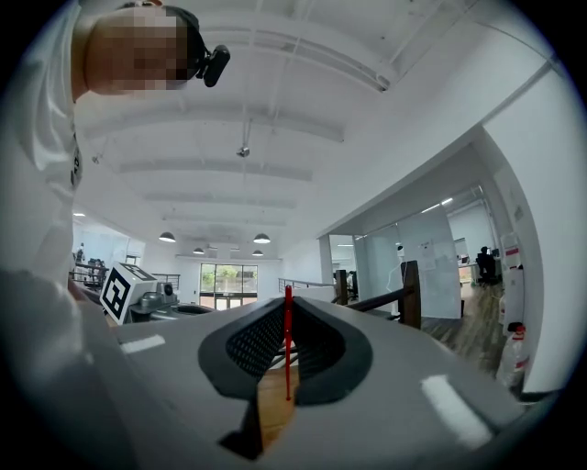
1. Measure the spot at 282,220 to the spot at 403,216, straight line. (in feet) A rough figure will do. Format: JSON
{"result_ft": 15}
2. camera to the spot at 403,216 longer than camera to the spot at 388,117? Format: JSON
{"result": true}
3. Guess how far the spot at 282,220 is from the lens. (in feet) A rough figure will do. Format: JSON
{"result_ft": 20}
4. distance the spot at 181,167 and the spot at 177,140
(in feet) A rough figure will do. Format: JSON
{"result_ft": 3}
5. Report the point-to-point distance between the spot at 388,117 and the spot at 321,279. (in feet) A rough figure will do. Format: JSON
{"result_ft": 12}
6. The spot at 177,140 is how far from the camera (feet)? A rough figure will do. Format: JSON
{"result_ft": 7}
